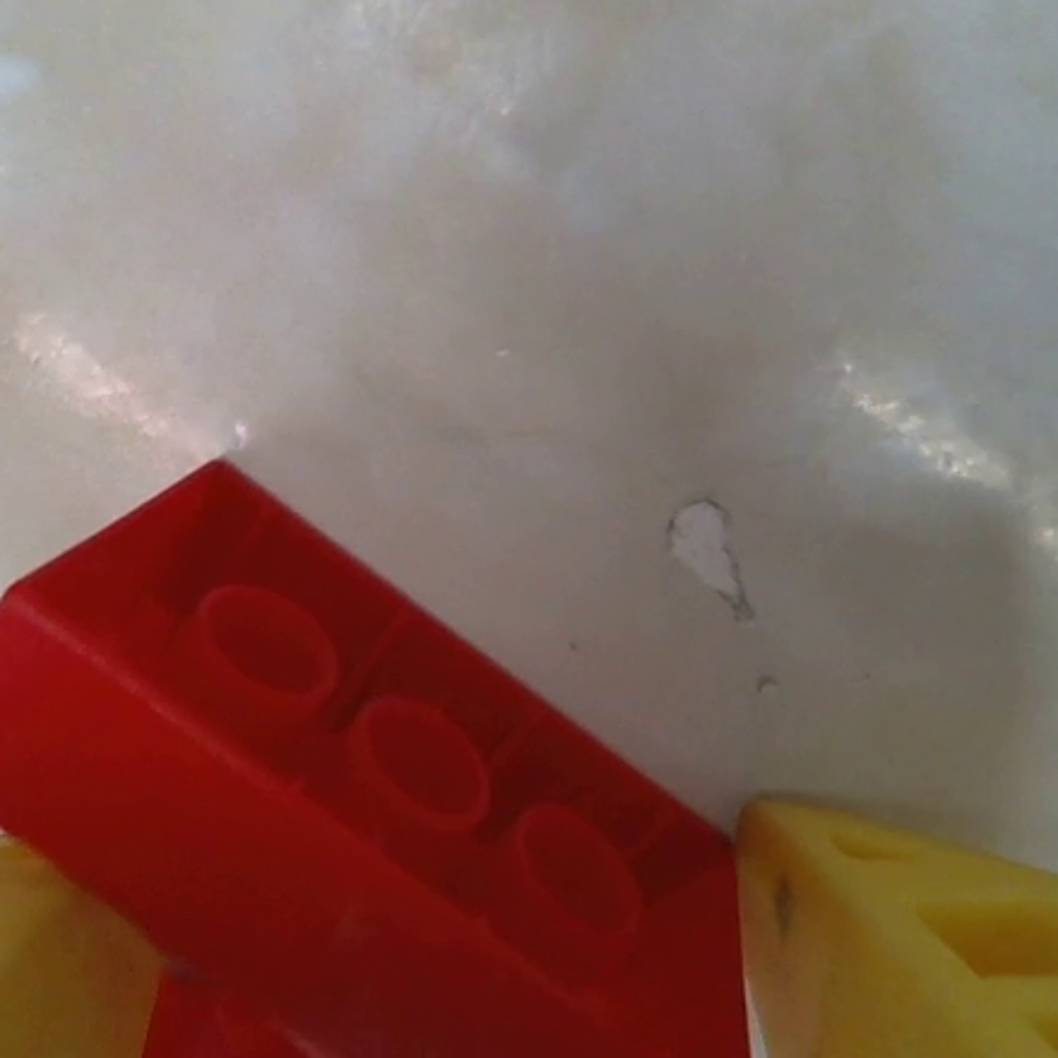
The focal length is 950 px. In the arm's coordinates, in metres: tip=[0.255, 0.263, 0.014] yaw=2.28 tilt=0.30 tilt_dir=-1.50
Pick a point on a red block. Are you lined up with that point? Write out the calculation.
Red block: at (258, 751)
Where the gripper would land: (454, 848)
Gap right in the image ≈ -0.008 m
Gap up in the image ≈ 0.025 m
Image right, in the arm's axes = (cos(yaw), sin(yaw)) = (cos(2.28), sin(2.28)) = (-0.651, 0.759)
Image up, in the arm's axes = (-sin(yaw), cos(yaw)) = (-0.759, -0.651)
Move = gap right × image right + gap up × image up = -0.008 × (-0.651, 0.759) + 0.025 × (-0.759, -0.651) = (-0.014, -0.022) m
New position = tip + move = (0.255, 0.263) + (-0.014, -0.022) = (0.241, 0.241) m
Distance to move = √((-0.014)² + (-0.022)²) = 0.026 m
Lined up (within 0.02 m)? 0.026 ≥ 0.02, so no
